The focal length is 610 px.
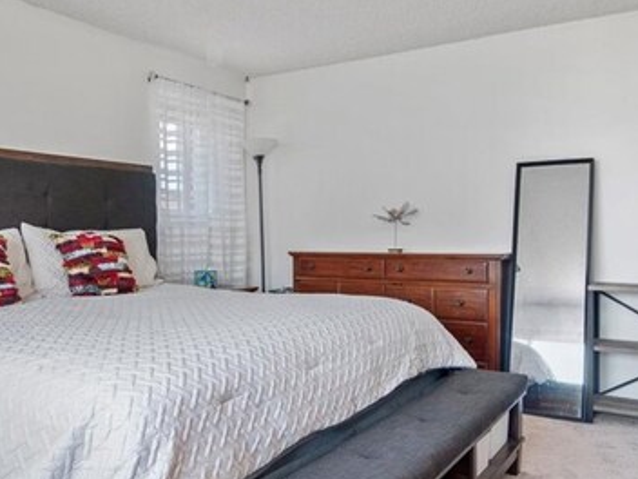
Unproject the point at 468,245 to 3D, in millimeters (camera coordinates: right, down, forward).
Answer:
(1003, 49, 4319)

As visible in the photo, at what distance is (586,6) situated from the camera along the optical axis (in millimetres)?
3774

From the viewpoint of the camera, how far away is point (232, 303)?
2560 mm

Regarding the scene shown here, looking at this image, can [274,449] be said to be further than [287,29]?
No

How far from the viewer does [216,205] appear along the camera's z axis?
464 cm

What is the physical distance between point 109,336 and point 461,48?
11.4 feet

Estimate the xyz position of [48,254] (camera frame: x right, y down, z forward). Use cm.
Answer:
(-136, 8, 295)

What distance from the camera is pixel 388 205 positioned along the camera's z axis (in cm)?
462

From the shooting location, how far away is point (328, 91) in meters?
4.84

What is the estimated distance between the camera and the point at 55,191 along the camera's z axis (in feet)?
11.0

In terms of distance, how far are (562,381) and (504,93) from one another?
187 centimetres

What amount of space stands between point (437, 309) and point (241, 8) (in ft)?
7.21

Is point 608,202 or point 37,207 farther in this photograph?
point 608,202

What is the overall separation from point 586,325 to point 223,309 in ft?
7.91

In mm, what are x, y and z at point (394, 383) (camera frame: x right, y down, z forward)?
(267, 526, 2255)

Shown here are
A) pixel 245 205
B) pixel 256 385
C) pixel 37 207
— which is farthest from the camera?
pixel 245 205

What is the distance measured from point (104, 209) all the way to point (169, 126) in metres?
0.92

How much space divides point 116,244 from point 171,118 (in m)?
1.41

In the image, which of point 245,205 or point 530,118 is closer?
point 530,118

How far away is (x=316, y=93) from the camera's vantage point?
193 inches

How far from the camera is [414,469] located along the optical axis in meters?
1.71

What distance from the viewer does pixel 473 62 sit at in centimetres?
433

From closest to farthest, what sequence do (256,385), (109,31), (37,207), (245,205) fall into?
(256,385) → (37,207) → (109,31) → (245,205)
